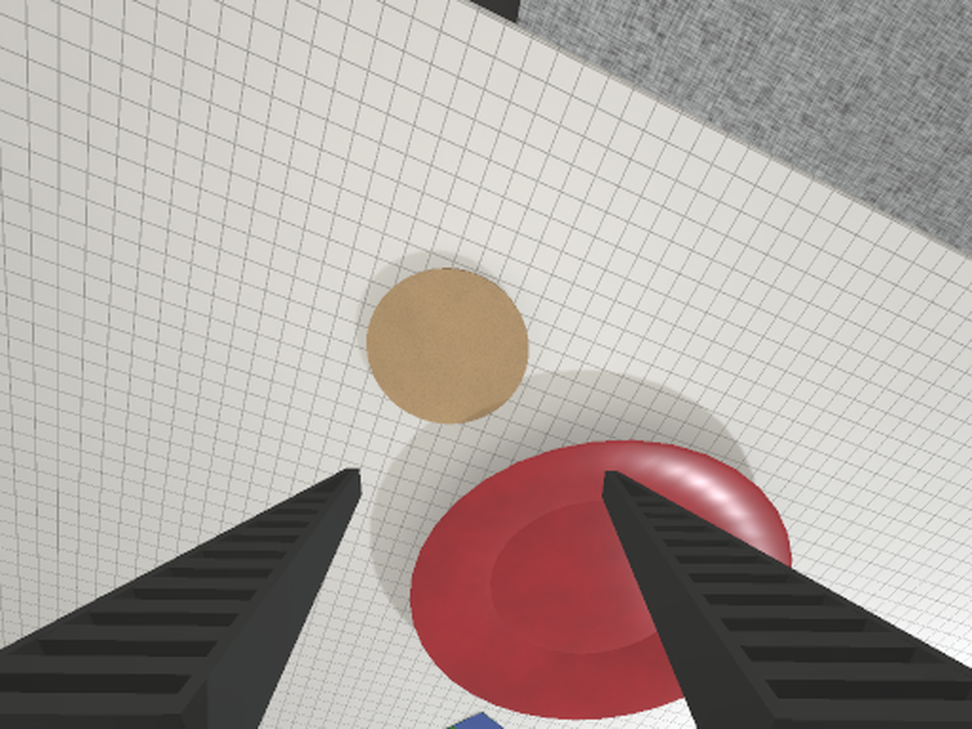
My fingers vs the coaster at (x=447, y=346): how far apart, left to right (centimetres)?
Looks like 1.9 cm left.
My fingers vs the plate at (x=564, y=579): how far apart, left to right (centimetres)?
Looks like 5.5 cm right.
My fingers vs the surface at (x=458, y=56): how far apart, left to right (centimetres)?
Looks like 1.0 cm left.
